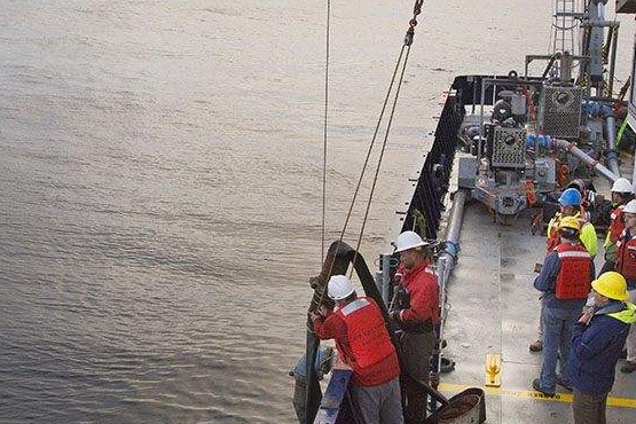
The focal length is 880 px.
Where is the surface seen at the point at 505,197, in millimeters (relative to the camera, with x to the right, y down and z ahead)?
(2796, -212, 13053)

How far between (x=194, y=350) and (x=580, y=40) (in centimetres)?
1542

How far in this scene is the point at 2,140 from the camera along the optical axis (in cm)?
2937

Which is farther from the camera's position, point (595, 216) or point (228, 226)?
point (228, 226)

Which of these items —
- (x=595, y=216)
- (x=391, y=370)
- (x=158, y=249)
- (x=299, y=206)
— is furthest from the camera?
(x=299, y=206)

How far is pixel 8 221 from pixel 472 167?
453 inches

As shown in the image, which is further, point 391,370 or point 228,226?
point 228,226

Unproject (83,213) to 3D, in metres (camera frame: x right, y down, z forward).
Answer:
(-5.60, 0.05, 21.25)

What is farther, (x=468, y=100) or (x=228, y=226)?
(x=468, y=100)

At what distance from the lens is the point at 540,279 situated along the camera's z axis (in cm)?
742

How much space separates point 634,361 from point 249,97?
114ft

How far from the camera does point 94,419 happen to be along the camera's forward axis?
11468mm

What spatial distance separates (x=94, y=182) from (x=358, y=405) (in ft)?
64.2

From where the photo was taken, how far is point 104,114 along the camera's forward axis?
35.9 m

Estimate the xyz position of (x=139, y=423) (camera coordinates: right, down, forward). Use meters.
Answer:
(-2.31, 2.74, 11.46)

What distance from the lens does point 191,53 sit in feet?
204

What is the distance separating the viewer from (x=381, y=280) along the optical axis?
29.2 ft

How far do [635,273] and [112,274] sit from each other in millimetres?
11239

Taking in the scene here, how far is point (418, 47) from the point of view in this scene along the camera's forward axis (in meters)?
73.0

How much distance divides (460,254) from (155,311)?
5.79 m

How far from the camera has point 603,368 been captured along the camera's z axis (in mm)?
5928

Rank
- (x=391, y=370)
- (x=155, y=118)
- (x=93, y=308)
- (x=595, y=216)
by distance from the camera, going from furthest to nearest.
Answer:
(x=155, y=118)
(x=93, y=308)
(x=595, y=216)
(x=391, y=370)

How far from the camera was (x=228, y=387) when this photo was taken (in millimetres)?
12423
